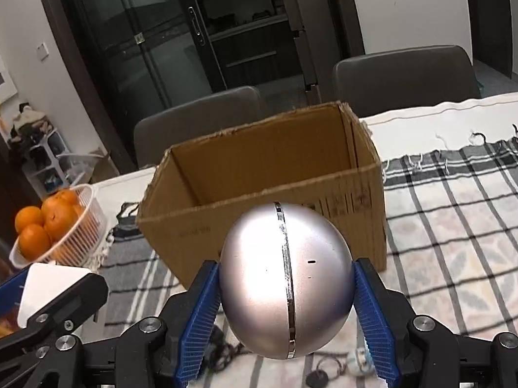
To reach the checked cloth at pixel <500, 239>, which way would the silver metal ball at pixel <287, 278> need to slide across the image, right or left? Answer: right
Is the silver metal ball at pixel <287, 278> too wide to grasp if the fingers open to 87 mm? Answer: nope
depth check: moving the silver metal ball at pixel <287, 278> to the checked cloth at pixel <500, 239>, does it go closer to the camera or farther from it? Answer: farther
